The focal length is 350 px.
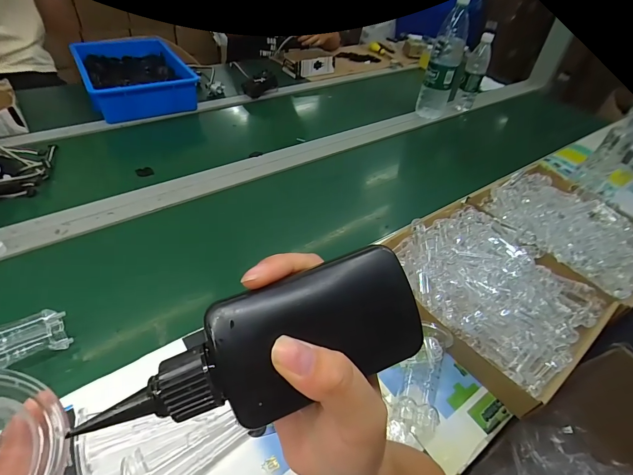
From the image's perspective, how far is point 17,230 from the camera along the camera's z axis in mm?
613

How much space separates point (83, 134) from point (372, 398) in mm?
993

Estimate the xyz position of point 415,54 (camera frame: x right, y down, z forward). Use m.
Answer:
(0.448, -0.827, 1.572)

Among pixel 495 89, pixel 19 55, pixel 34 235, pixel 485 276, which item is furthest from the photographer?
pixel 495 89

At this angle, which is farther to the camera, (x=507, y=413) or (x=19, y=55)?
(x=19, y=55)

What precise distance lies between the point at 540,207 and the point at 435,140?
496 mm

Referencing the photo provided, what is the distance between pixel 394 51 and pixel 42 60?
1408 millimetres

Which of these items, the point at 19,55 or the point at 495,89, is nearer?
the point at 19,55

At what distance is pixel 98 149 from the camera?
857 millimetres

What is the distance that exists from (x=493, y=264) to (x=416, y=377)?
0.222 m

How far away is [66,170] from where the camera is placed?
79.7cm

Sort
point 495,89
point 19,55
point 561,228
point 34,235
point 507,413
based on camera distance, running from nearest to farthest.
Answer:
point 507,413
point 34,235
point 561,228
point 19,55
point 495,89

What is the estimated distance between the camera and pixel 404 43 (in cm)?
167.6

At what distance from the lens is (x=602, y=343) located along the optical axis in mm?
644

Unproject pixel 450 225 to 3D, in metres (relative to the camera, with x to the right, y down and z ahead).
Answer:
(0.247, -0.023, 0.644)

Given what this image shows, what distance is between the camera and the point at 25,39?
1063mm

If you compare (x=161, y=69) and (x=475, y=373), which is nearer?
(x=475, y=373)

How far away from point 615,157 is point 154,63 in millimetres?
1350

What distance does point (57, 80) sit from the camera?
1.157 meters

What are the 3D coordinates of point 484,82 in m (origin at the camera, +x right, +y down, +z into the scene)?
(0.739, -0.679, 1.528)

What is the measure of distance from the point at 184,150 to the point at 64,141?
26.9cm

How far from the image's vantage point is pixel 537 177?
2.658 feet

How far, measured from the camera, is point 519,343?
0.476m
